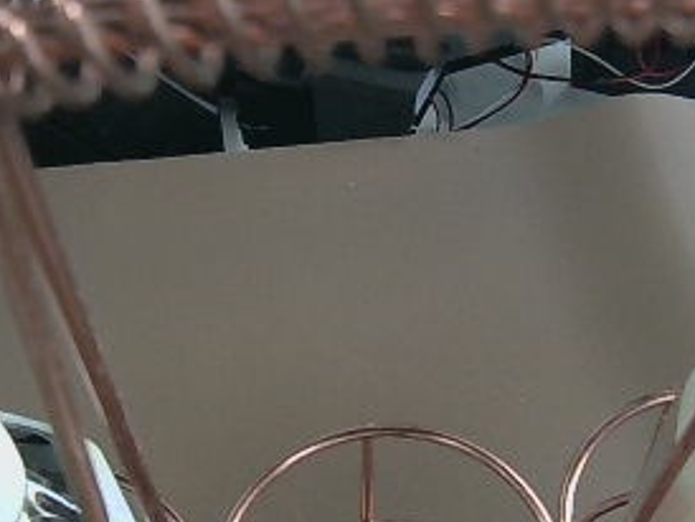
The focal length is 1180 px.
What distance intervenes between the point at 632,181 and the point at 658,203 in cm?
1.7

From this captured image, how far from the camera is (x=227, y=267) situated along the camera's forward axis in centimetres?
49.3

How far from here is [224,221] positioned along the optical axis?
20.06 inches

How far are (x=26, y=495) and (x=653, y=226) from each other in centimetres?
35.2

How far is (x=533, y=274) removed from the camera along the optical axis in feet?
1.598

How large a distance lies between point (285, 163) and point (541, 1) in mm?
436

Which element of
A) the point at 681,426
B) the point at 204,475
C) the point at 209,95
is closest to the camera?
the point at 681,426

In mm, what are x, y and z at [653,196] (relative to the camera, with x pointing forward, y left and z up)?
(514, -133, 28)

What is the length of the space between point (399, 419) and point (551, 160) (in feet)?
0.504

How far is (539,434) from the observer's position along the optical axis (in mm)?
437

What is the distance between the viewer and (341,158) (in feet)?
1.745

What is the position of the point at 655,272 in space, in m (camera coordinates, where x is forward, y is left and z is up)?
(0.487, -0.128, -0.005)

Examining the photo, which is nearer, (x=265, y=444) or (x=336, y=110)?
(x=265, y=444)

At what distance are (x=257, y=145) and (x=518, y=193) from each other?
14.4 cm

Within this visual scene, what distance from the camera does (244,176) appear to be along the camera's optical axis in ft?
1.725

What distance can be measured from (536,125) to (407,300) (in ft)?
0.387

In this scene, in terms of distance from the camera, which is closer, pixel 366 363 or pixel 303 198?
pixel 366 363

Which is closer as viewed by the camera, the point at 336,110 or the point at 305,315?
the point at 305,315

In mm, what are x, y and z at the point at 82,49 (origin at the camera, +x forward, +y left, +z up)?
(97, 21, 17)

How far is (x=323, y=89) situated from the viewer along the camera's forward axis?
550mm

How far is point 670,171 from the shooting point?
52.4cm

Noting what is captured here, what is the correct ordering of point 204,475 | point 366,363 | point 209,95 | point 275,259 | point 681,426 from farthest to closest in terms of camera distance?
1. point 209,95
2. point 275,259
3. point 366,363
4. point 204,475
5. point 681,426

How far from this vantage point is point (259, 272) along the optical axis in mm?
491
